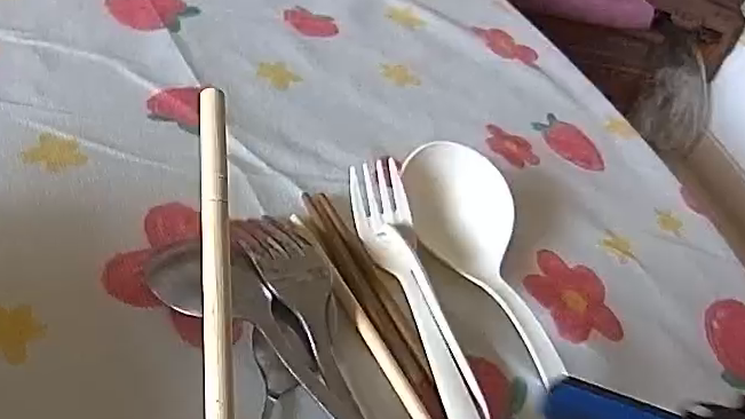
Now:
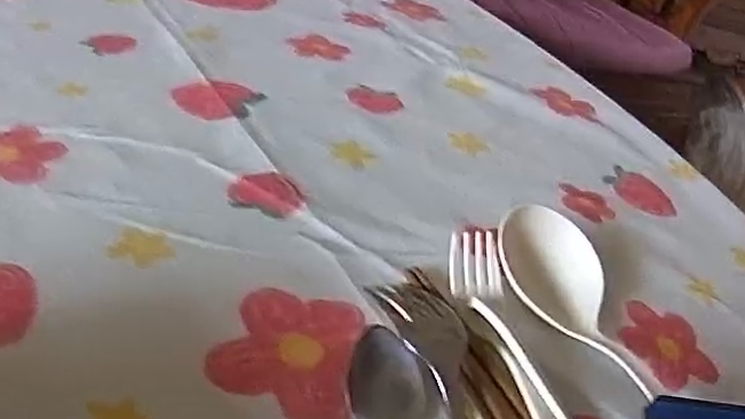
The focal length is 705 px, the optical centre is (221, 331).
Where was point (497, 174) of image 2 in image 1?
[423, 108]
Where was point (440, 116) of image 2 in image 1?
[374, 44]
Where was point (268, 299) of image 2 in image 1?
[173, 213]
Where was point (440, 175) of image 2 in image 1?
[364, 104]
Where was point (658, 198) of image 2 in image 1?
[588, 151]
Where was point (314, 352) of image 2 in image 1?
hidden
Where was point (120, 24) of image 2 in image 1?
out of view
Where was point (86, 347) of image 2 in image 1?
out of view
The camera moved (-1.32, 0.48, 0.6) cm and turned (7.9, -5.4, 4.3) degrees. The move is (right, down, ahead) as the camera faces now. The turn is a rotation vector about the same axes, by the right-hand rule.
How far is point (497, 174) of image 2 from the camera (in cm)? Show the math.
Match in image 1: (423, 108)
Lens distortion: too large to triangulate
Depth ≈ 36.6 cm
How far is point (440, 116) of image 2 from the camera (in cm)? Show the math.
Match in image 1: (374, 44)
Lens distortion: too large to triangulate
Depth ≈ 40.5 cm
